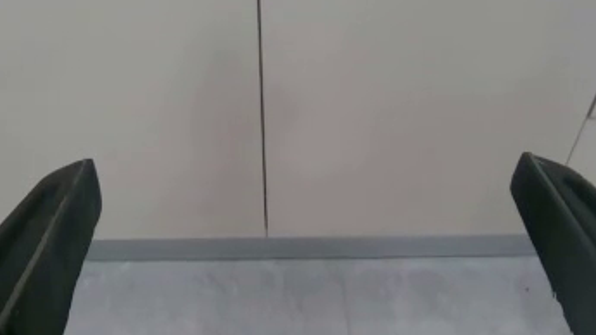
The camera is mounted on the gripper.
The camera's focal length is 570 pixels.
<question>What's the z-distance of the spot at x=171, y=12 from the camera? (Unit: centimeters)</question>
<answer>61.8 centimeters.</answer>
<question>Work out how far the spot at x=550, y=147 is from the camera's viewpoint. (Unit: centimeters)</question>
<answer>78.6 centimeters.</answer>
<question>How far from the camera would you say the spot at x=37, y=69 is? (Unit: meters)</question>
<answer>0.652 meters.</answer>
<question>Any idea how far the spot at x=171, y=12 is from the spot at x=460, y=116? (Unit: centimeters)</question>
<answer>37.9 centimeters.</answer>
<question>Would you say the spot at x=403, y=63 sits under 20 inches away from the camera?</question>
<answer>No.</answer>
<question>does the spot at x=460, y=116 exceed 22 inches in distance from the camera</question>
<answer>Yes.</answer>
